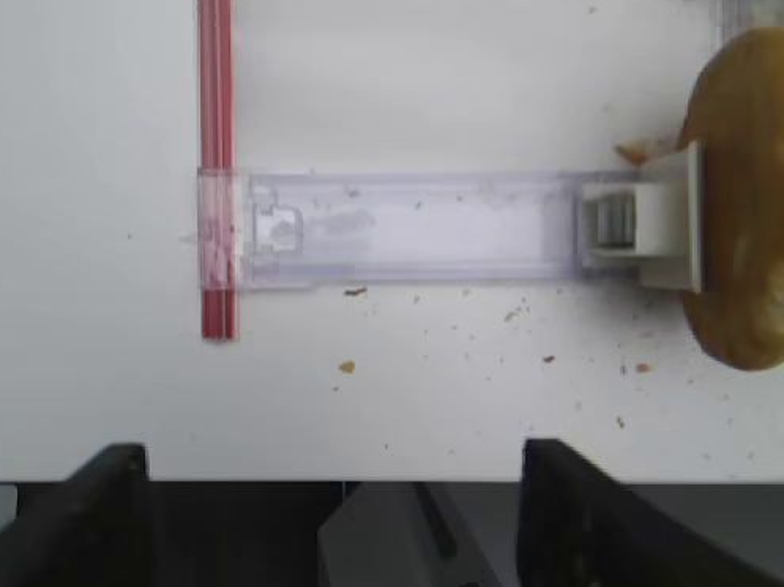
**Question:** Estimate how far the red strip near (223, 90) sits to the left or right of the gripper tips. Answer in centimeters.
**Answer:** Maybe 3.4 cm to the left.

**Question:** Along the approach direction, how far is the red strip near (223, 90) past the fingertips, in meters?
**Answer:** Close to 0.154 m.

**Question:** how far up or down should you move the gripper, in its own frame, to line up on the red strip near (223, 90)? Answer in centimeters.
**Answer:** It's 4.7 cm up in the gripper's frame.

